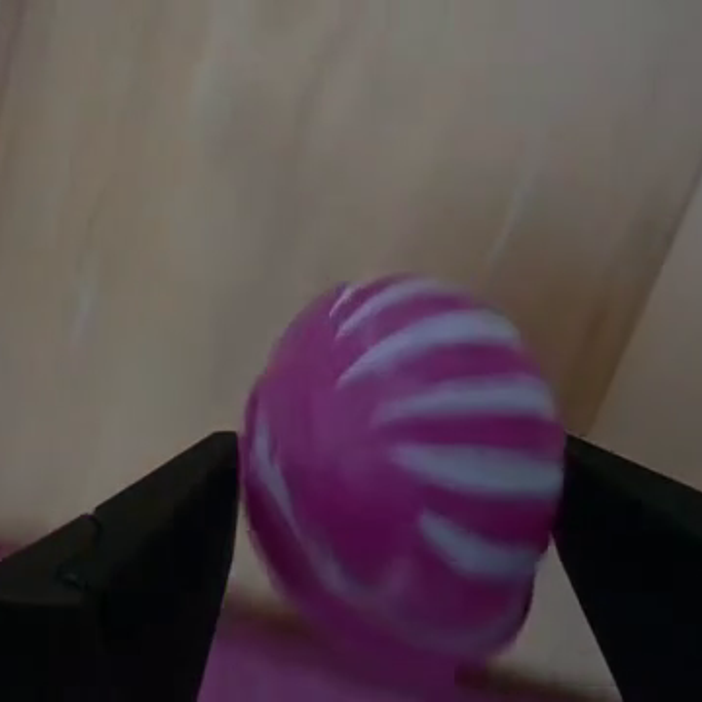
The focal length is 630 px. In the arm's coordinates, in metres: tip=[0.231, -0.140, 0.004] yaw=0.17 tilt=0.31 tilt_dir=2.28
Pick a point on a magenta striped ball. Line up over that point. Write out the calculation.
Magenta striped ball: pixel (400, 451)
Where the gripper would land: (392, 467)
Gap right in the picture ≈ 0.003 m
Gap up in the picture ≈ 0.009 m
Picture right, in the arm's axes = (cos(yaw), sin(yaw)) = (cos(0.17), sin(0.17)) = (0.986, 0.169)
Picture up, in the arm's axes = (-sin(yaw), cos(yaw)) = (-0.169, 0.986)
Move = gap right × picture right + gap up × picture up = 0.003 × (0.986, 0.169) + 0.009 × (-0.169, 0.986) = (0.001, 0.009) m
Goal = tip + move = (0.231, -0.140) + (0.001, 0.009) = (0.232, -0.131) m
Length of the move = √(0.001² + 0.009²) = 0.009 m
Already lined up (within 0.02 m)? 0.009 < 0.02, so yes
